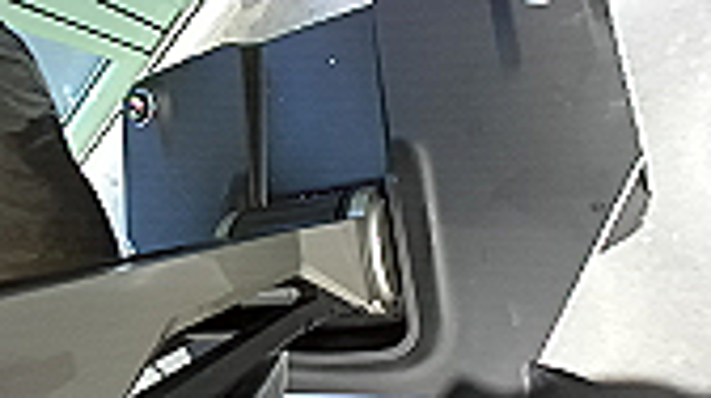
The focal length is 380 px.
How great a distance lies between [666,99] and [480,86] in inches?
14.51

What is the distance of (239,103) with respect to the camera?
51.9cm

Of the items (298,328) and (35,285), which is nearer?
(35,285)

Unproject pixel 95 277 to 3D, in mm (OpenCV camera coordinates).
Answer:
(-98, 30, 145)

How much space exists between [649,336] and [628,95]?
424 millimetres

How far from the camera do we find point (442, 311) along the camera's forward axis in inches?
14.68

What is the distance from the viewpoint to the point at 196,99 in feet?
1.78

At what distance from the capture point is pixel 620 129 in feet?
1.14

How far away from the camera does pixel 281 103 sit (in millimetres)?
508

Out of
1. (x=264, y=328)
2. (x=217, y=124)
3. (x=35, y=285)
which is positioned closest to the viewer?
(x=35, y=285)

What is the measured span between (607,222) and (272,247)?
11.59 inches

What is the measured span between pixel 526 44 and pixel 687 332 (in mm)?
500

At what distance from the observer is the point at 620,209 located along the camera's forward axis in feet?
1.18

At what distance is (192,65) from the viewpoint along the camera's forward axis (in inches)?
21.47

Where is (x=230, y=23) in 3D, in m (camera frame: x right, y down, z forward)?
(-0.250, -0.356, 0.774)

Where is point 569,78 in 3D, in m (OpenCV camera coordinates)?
(0.204, -0.115, 0.364)

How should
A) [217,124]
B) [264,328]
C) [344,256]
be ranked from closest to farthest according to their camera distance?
1. [264,328]
2. [344,256]
3. [217,124]

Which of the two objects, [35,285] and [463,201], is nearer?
[35,285]

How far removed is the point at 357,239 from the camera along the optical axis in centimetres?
32.9

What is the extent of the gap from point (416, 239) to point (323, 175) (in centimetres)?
14.3

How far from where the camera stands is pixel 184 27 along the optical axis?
811 millimetres

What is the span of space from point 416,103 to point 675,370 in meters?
0.56

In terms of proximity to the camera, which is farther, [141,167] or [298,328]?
[141,167]
